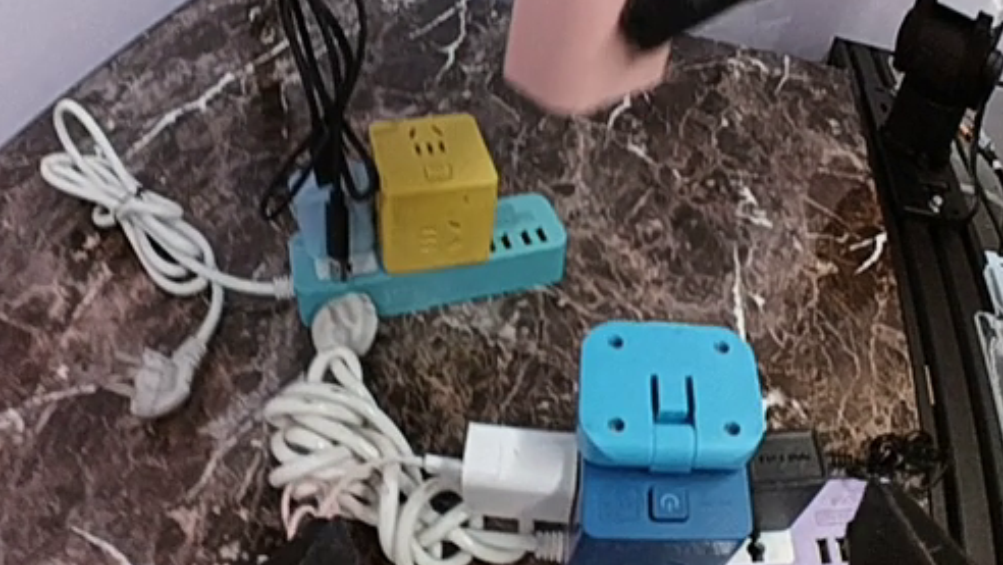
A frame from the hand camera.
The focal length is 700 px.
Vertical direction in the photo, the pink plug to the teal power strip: down.
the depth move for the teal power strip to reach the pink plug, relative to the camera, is closer
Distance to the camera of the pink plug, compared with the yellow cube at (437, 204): closer.
